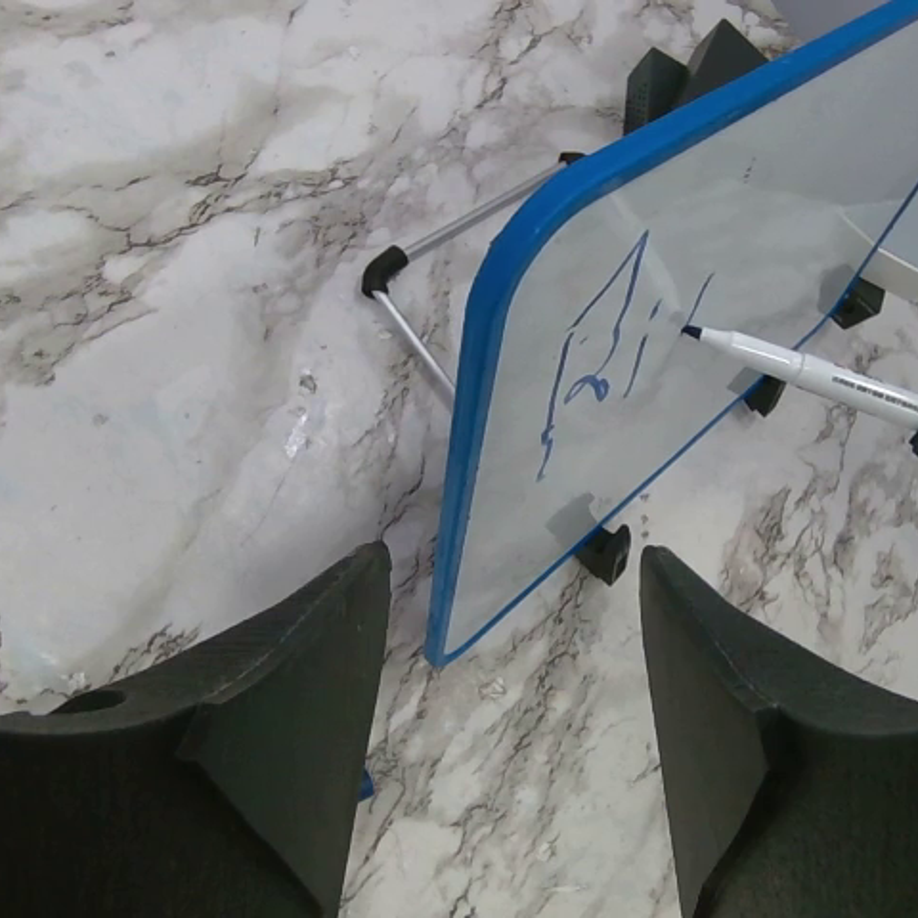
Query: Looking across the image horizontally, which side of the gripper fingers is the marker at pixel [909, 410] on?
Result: Right.
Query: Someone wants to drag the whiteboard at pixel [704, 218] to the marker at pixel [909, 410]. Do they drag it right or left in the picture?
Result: Right.
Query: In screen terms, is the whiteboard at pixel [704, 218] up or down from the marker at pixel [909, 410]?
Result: Up.
